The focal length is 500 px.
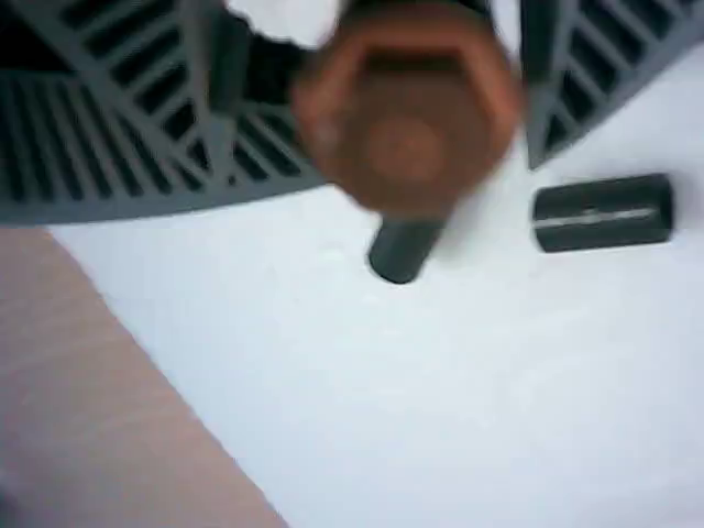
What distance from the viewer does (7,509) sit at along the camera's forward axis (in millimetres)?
188

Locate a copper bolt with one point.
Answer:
[407, 122]
